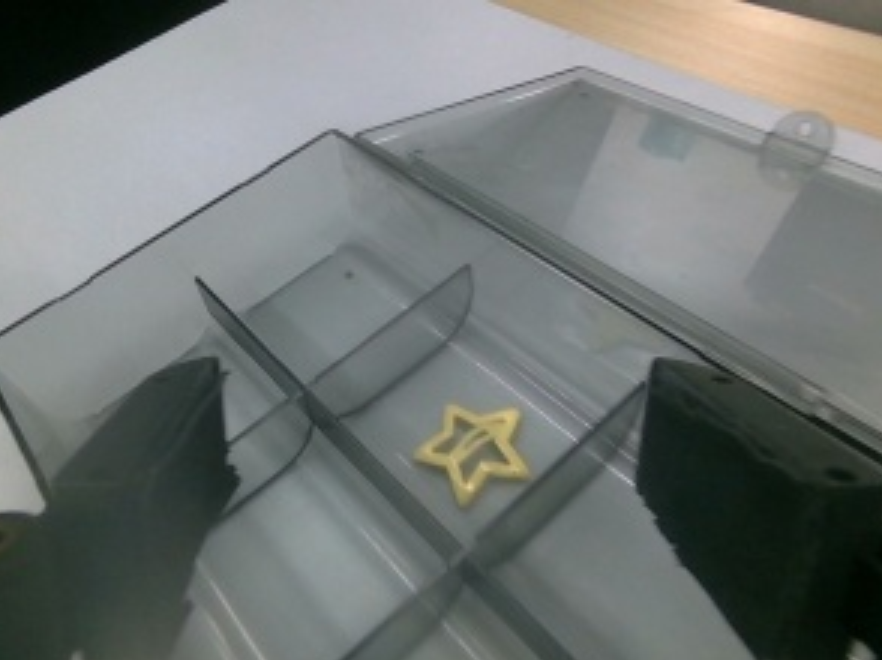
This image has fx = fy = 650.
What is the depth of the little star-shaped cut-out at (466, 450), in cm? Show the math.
Real span ≈ 2.4 cm
Opposite edges: (435, 465), (517, 428)
Span in the image = √((517 − 435)² + (465 − 428)²) = 90 px
Distance from the camera = focal length × real span ÷ span in the image = 650 × 2.4 ÷ 90 = 17.3 cm
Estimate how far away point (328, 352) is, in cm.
20.5
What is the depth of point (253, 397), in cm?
19.9
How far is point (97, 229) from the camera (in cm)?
26.9
